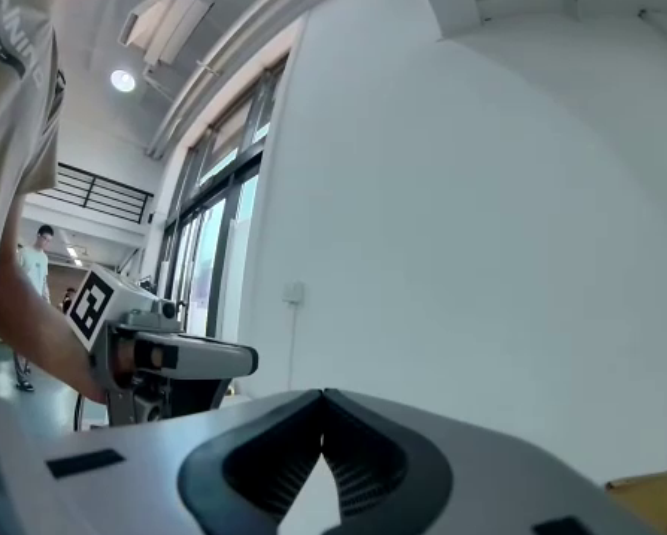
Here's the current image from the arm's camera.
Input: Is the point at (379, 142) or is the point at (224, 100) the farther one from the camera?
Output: the point at (224, 100)
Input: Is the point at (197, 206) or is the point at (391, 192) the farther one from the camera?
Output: the point at (197, 206)
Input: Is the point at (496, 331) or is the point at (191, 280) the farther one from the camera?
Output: the point at (191, 280)
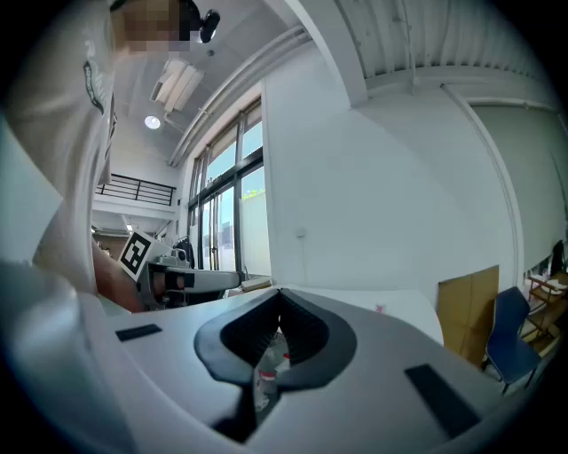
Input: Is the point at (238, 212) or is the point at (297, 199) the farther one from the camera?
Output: the point at (238, 212)
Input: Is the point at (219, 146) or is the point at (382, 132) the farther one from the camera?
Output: the point at (219, 146)
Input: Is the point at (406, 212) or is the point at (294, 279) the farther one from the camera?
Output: the point at (294, 279)
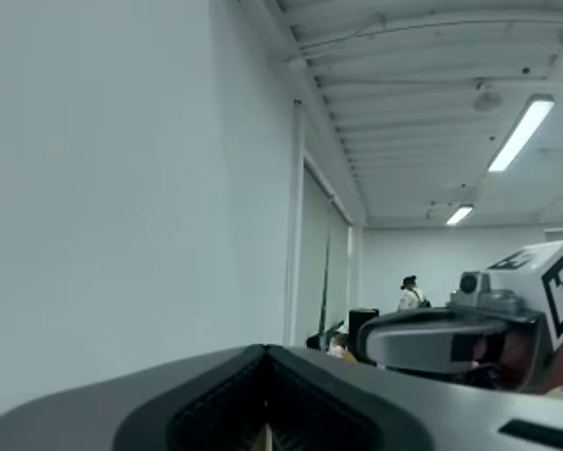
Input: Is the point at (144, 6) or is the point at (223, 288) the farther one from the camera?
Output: the point at (223, 288)
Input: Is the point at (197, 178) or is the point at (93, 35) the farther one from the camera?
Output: the point at (197, 178)
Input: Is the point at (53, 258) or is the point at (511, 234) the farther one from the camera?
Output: the point at (511, 234)
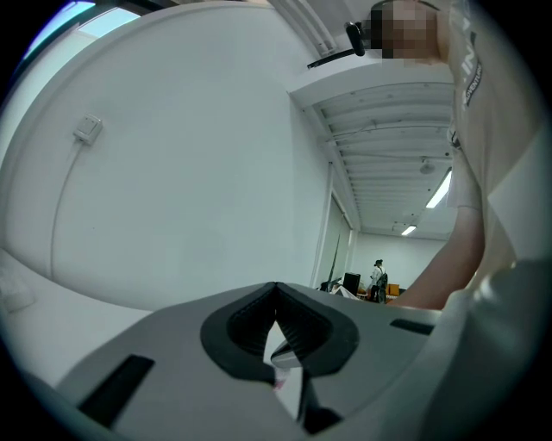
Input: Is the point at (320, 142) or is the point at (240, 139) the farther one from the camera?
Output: the point at (320, 142)
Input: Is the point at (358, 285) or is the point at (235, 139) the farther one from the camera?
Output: the point at (358, 285)
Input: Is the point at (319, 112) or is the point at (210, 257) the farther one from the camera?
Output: the point at (319, 112)
